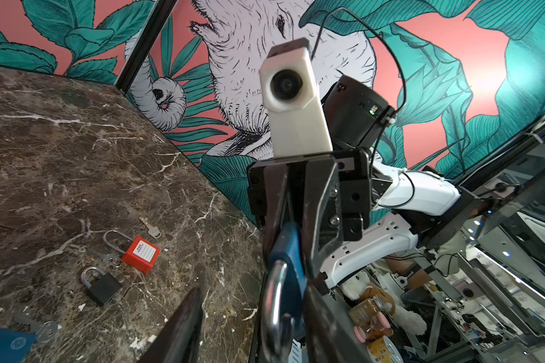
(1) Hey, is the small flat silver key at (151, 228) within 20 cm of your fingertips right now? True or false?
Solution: False
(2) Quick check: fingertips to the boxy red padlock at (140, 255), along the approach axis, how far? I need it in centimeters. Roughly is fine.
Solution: 19 cm
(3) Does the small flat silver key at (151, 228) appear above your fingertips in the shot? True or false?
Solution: True
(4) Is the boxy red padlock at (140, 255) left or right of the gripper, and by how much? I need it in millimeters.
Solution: 173 mm to the left
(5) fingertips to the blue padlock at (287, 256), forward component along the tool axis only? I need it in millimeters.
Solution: 7 mm
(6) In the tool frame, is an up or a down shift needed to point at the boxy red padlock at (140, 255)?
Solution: Down
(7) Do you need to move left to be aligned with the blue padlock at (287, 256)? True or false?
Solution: False
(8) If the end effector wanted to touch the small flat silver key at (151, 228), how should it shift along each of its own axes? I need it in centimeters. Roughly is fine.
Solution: 19 cm to the left, 18 cm down and 26 cm forward
